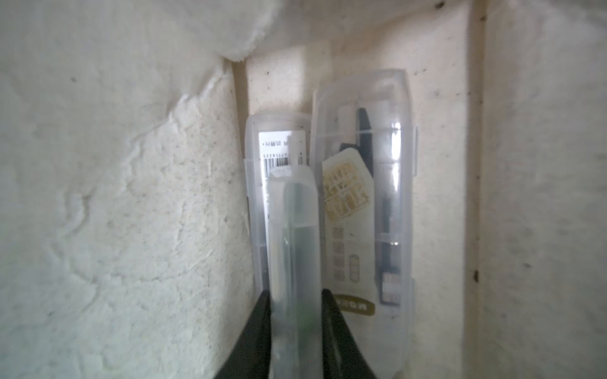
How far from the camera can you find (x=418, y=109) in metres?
0.10

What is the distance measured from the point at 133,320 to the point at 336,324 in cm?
7.5

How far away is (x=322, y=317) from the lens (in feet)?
0.26

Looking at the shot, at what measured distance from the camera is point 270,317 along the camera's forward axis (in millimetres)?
80

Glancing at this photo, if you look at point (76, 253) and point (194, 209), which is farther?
point (194, 209)

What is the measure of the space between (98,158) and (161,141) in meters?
0.02

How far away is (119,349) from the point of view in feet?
0.26

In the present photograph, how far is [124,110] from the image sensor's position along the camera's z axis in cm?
6.8

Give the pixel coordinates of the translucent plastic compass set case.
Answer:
[294,236]

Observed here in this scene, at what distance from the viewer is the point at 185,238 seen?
0.09 m

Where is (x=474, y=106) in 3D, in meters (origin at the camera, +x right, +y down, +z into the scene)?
(0.076, -0.032, 0.091)

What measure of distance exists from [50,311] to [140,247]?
26 millimetres

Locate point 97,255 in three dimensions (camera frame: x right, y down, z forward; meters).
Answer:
(-0.066, 0.022, 0.070)

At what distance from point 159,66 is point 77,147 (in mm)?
34

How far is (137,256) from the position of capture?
0.08 metres

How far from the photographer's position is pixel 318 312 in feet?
0.26

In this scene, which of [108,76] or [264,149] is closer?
[108,76]
